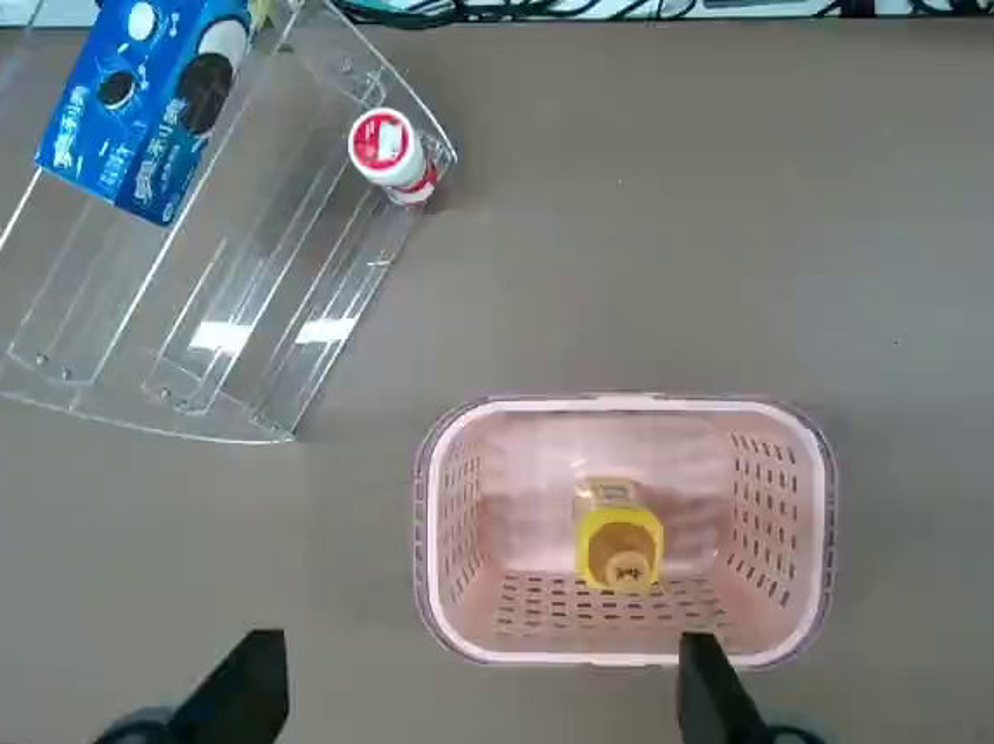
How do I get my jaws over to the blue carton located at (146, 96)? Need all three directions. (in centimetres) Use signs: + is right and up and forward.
-21.5, 21.1, 25.7
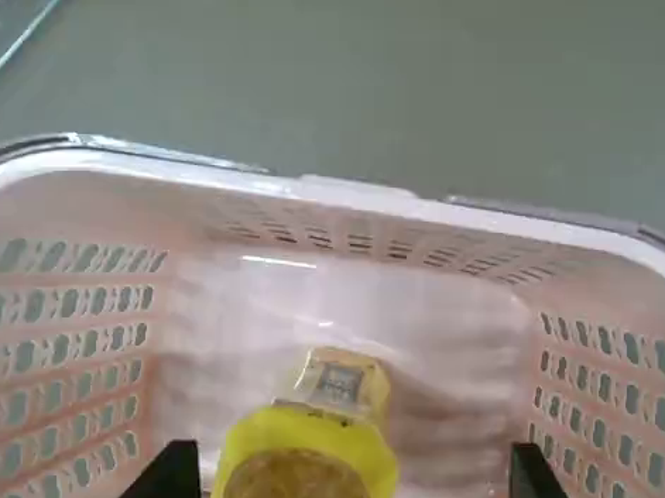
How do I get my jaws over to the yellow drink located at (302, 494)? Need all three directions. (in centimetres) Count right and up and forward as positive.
-1.6, -1.3, -0.1
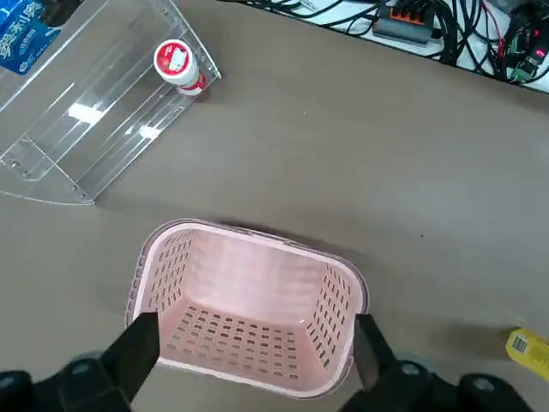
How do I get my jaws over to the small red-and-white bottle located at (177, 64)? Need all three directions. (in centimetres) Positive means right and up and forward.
-13.2, 21.0, 32.2
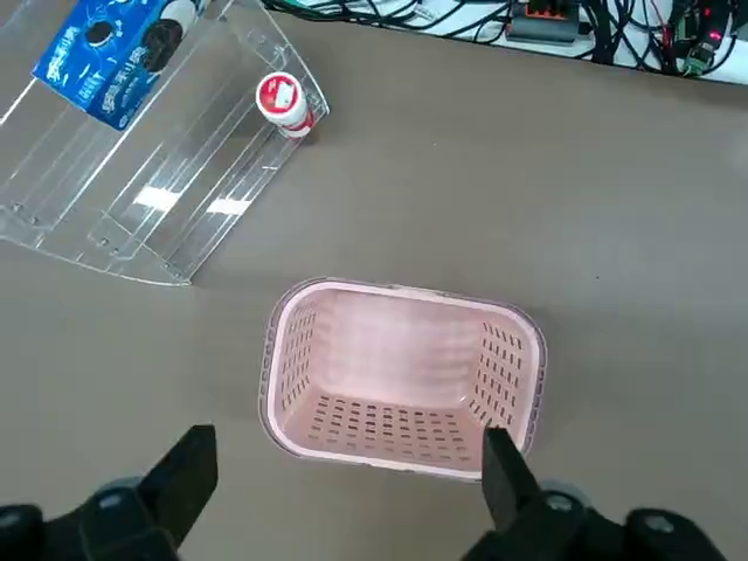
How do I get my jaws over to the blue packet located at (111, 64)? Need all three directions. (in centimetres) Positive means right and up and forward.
-22.0, 20.8, 24.8
